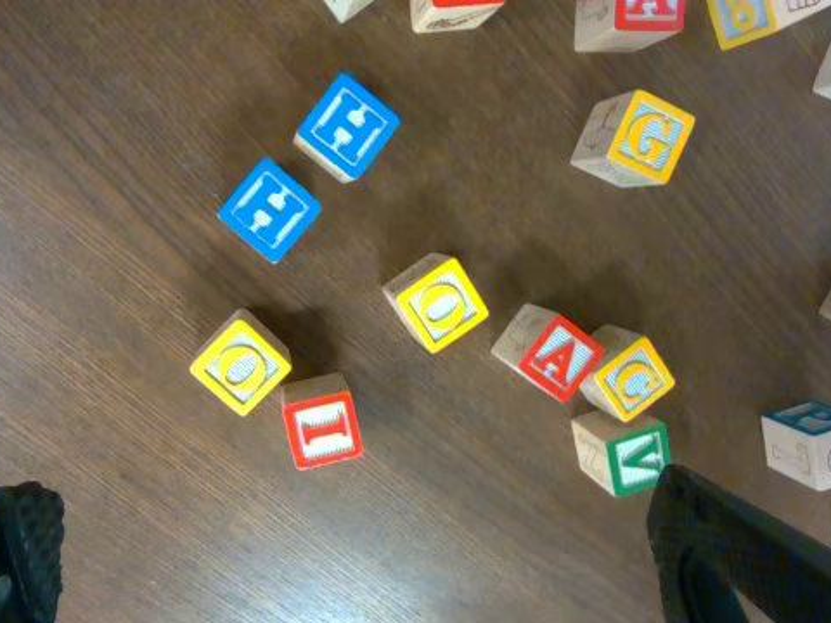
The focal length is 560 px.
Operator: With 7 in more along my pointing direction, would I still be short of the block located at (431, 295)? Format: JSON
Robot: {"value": false}
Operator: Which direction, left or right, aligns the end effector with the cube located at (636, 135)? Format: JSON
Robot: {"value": "right"}
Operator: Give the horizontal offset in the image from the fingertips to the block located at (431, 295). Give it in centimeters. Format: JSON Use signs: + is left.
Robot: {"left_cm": -3.9}
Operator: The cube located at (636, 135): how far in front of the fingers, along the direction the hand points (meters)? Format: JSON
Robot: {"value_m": 0.171}
